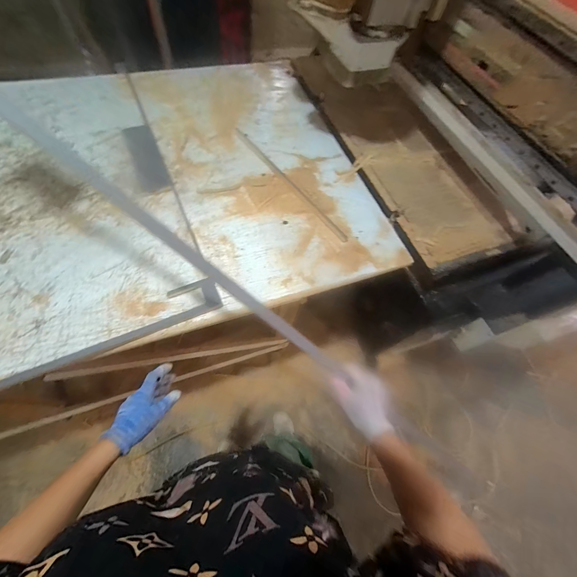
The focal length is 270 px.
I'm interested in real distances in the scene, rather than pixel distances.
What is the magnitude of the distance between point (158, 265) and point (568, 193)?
107.3 centimetres

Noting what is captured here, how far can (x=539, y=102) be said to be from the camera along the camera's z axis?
684 millimetres

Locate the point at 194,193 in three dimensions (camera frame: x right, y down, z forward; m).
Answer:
(-0.312, -0.317, 0.890)

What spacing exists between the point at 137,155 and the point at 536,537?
7.813ft

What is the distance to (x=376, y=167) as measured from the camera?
981 millimetres

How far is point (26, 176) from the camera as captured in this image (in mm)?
893

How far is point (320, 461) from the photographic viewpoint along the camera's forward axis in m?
1.279

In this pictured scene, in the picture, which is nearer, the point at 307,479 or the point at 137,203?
the point at 307,479

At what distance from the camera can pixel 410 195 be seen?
937mm

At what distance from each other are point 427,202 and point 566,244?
378 millimetres

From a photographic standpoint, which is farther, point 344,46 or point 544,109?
point 344,46

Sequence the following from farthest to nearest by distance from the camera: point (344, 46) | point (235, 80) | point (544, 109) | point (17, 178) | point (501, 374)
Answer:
point (501, 374) > point (235, 80) > point (17, 178) > point (344, 46) > point (544, 109)

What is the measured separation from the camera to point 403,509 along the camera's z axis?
1.235 feet

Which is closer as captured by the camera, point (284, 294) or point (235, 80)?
point (284, 294)

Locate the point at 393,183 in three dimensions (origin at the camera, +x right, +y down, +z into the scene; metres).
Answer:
(0.377, -0.379, 0.961)

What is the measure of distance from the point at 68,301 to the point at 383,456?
2.638 ft

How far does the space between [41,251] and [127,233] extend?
23.5 cm

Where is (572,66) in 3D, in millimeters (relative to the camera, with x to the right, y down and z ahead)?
(651, -508, 613)

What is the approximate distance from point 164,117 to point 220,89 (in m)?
0.315

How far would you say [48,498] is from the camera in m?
0.361

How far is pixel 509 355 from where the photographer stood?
1.416 m

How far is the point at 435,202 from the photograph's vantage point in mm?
921

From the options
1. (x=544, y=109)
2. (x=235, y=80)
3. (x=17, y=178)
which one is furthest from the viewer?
(x=235, y=80)
